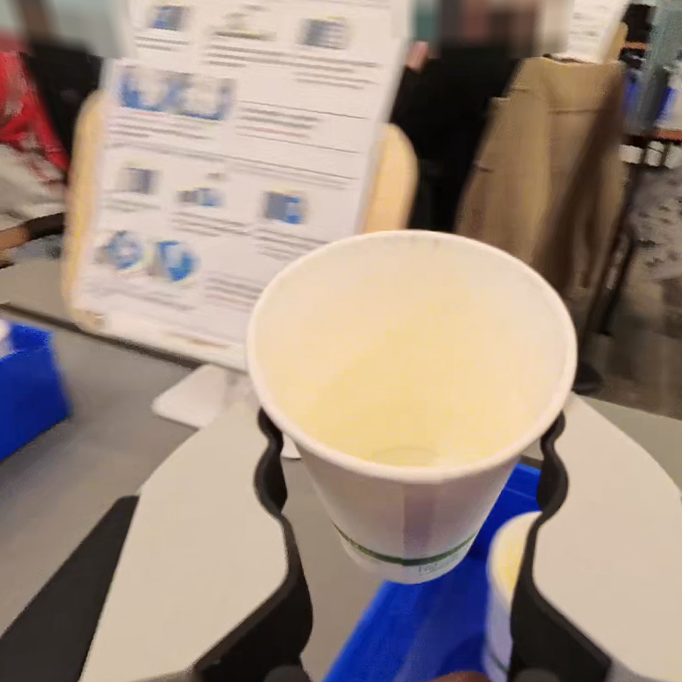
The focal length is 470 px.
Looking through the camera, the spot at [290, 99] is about 46.3 cm away.
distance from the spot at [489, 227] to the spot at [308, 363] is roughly 145.8 cm
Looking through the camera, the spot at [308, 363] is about 15.2 cm away.
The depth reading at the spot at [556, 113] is 141.0 cm.
